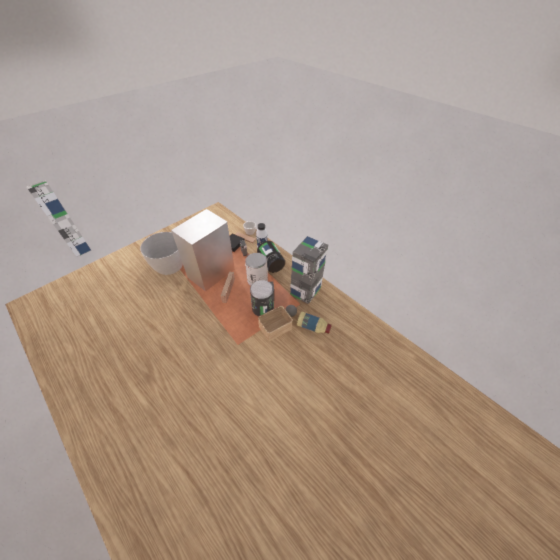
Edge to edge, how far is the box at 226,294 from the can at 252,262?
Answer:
5 cm
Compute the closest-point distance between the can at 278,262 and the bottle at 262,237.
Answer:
2 cm
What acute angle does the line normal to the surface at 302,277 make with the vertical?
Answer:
90°
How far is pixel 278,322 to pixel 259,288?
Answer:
13 cm
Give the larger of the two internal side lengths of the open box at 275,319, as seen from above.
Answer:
9 cm
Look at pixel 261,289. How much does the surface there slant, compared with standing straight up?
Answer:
90°
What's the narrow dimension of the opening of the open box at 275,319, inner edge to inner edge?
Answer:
7 cm
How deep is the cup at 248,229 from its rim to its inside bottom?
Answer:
3 cm
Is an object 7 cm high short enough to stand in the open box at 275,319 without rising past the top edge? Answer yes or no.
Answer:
no
